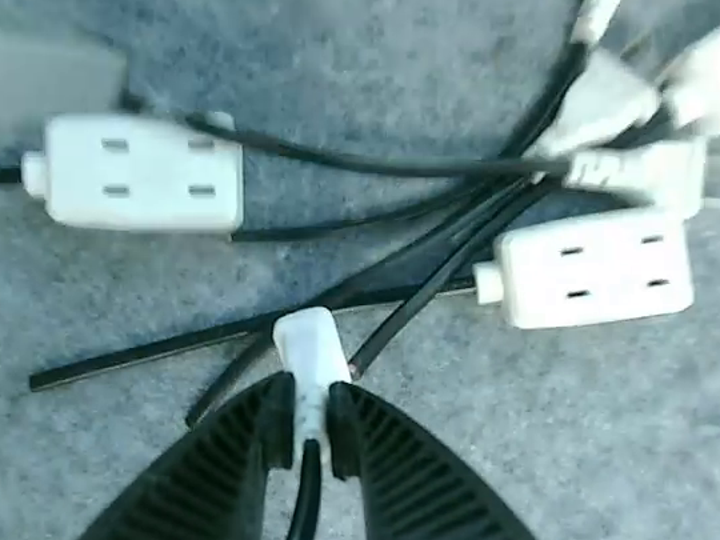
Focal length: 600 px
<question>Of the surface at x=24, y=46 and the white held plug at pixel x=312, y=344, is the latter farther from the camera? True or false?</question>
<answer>false</answer>
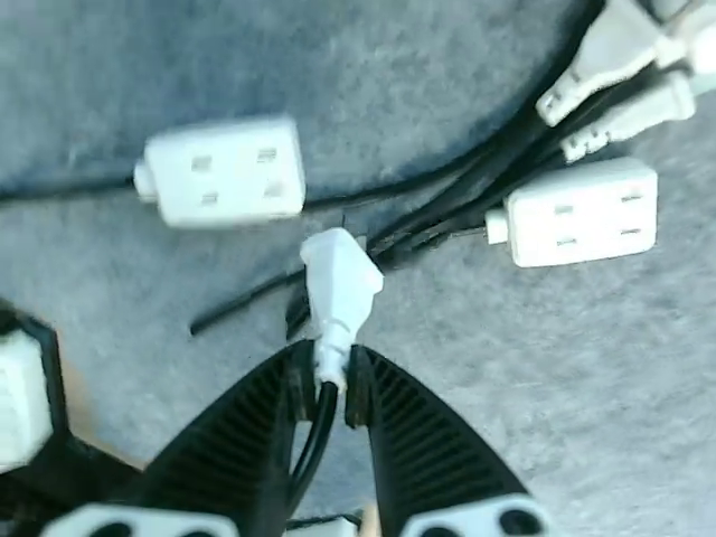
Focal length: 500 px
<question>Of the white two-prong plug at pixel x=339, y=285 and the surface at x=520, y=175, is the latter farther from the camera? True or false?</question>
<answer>true</answer>
